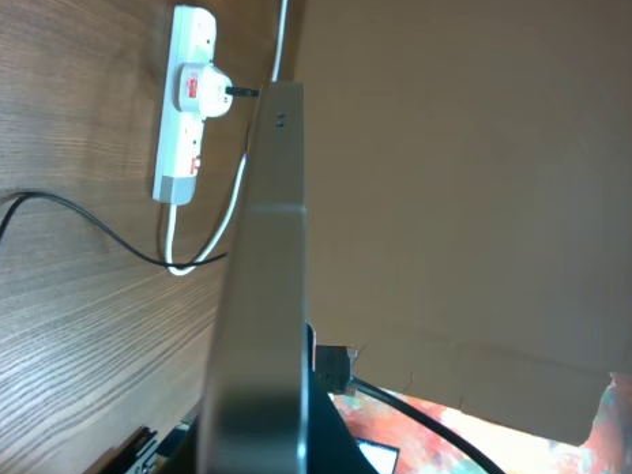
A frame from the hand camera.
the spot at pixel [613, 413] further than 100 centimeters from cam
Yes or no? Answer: Yes
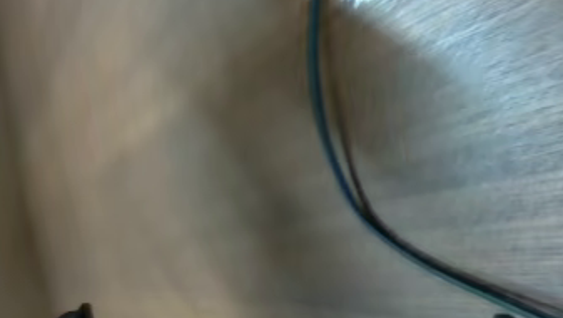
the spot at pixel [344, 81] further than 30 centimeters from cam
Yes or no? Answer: No
